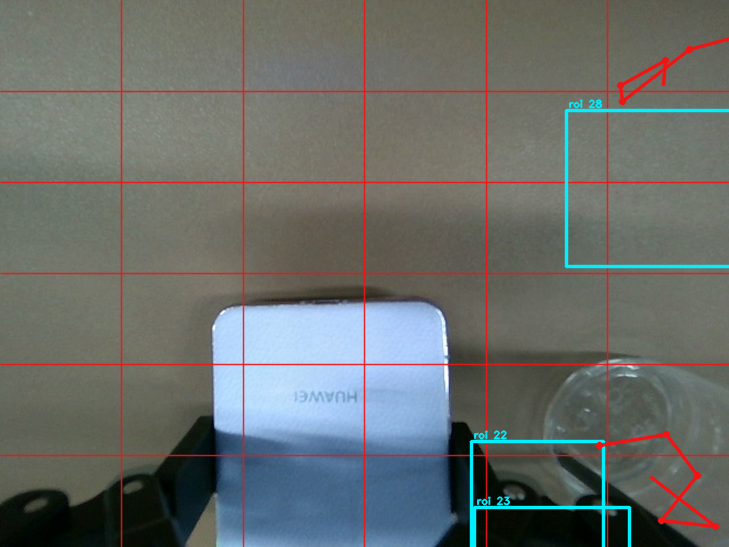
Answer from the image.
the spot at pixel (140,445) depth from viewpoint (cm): 16
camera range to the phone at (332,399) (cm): 14
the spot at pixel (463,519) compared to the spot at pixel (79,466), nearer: spot at pixel (463,519)
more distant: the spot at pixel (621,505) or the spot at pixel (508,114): spot at pixel (508,114)
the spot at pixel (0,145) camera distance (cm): 14
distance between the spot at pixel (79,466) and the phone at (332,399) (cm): 11
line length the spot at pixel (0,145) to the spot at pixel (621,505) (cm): 20
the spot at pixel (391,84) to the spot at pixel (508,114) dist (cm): 4
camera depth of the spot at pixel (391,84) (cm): 15
